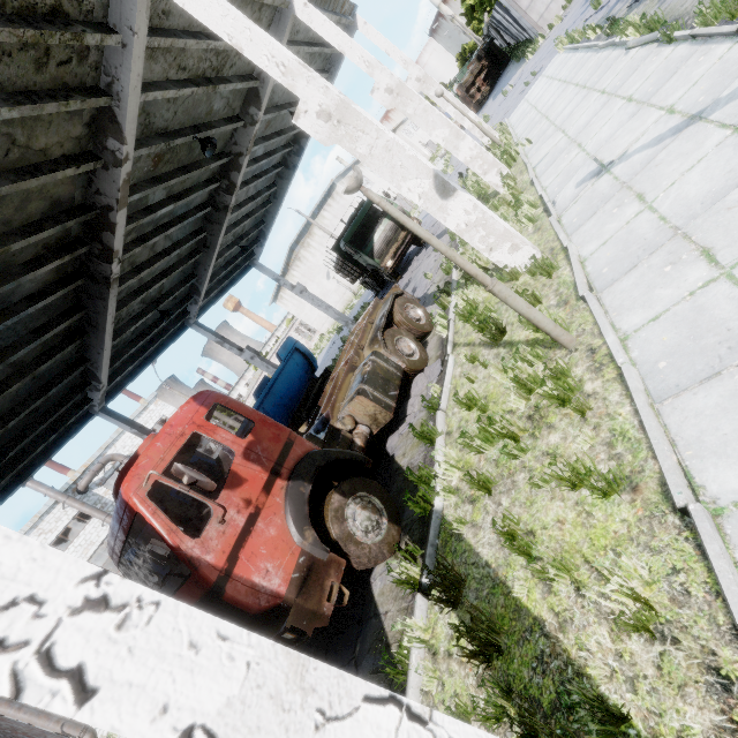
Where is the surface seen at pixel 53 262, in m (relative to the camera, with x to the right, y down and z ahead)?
(-6.83, -2.31, 7.99)

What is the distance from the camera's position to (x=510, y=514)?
13.0ft

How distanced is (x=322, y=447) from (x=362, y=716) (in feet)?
15.6

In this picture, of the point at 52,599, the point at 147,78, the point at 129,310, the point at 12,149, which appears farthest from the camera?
the point at 129,310

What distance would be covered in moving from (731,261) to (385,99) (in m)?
10.4

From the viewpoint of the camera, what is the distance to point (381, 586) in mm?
5367

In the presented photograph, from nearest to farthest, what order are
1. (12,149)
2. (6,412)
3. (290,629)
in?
1. (290,629)
2. (12,149)
3. (6,412)

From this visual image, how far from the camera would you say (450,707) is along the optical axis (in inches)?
120

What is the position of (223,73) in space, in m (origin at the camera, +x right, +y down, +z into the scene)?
(-3.83, -7.76, 9.68)

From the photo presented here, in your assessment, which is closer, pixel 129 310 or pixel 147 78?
pixel 147 78

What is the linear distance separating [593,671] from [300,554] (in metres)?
3.19

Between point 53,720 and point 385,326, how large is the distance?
27673 millimetres

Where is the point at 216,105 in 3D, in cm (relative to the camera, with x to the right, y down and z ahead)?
(-429, -740, 1037)

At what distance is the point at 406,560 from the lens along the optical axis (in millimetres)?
5164

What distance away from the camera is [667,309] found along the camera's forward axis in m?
3.64

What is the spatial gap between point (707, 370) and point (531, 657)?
2703mm

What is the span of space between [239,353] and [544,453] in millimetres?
16974

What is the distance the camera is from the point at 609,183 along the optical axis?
599cm

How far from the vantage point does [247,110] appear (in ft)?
38.2

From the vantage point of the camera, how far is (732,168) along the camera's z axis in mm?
3898

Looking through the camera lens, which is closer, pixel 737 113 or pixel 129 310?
pixel 737 113

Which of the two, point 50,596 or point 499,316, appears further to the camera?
point 499,316

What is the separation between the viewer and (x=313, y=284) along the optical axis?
42562 millimetres
